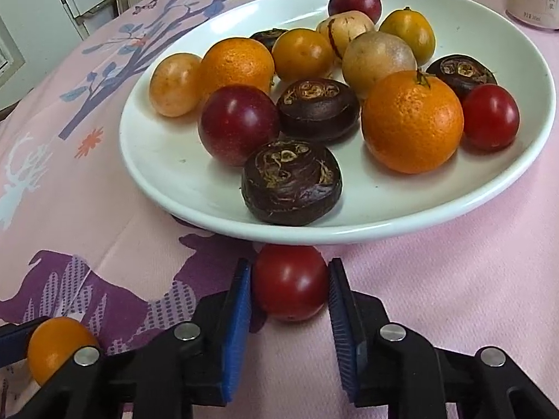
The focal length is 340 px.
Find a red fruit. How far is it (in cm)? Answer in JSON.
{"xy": [239, 121], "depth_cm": 14.3}
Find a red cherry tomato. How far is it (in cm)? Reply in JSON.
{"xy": [490, 111], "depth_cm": 12.4}
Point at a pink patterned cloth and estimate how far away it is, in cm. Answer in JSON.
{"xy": [524, 264], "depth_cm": 11.1}
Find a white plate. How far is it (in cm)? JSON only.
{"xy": [166, 158], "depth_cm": 17.3}
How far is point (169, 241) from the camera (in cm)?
15.9
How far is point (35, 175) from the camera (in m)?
0.237
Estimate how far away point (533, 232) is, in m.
0.118
